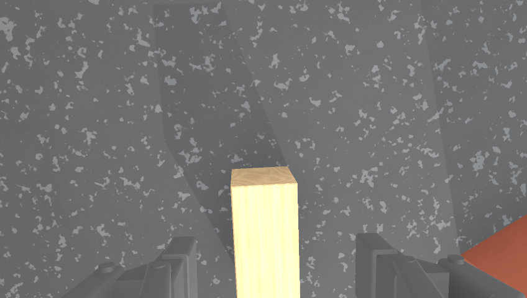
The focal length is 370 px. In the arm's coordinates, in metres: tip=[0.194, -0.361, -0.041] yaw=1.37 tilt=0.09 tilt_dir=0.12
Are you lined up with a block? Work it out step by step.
Block: at (265, 232)
Going straight down, the gripper lands at: (266, 216)
Offset right in the image ≈ 0.000 m
Offset up in the image ≈ -0.009 m
Image right, in the arm's axes = (cos(yaw), sin(yaw)) = (cos(1.37), sin(1.37)) = (0.199, 0.980)
Image up, in the arm's axes = (-sin(yaw), cos(yaw)) = (-0.980, 0.199)
Move = offset right × image right + offset up × image up = 0.000 × (0.199, 0.980) + (-0.009) × (-0.980, 0.199) = (0.009, -0.002) m
Goal = tip + move = (0.194, -0.361) + (0.009, -0.002) = (0.203, -0.363) m
Distance to move = √(0.009² + (-0.002)²) = 0.009 m
Lined up (within 0.02 m)? 0.009 < 0.02, so yes
